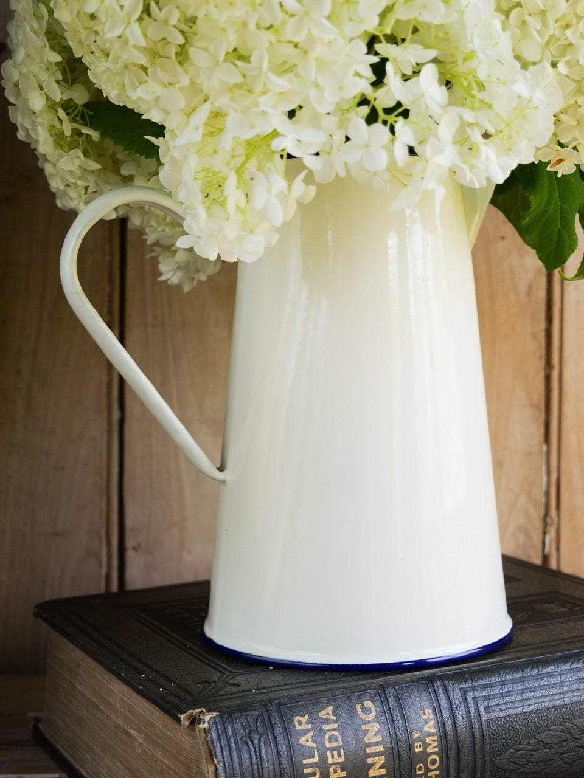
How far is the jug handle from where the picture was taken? 22.0 inches
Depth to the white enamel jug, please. 21.8 inches
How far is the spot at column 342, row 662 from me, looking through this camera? 21.8 inches
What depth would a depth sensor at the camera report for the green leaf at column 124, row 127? 23.2 inches
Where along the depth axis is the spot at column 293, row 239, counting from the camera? 22.0 inches
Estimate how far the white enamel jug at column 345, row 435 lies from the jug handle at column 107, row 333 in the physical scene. 4.6 inches
